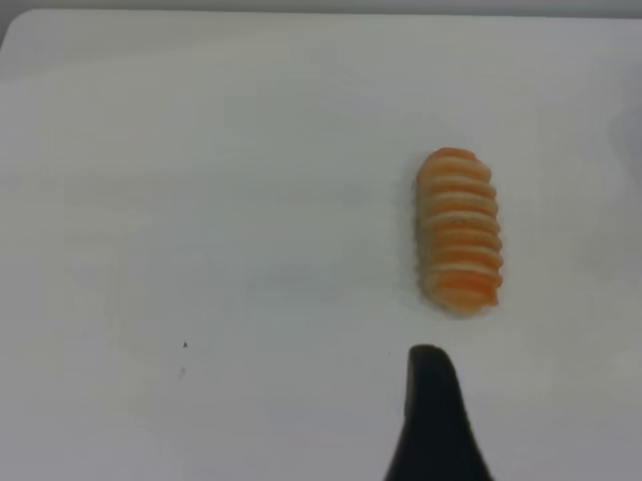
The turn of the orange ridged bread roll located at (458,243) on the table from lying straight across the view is 88 degrees.
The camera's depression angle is 61 degrees.
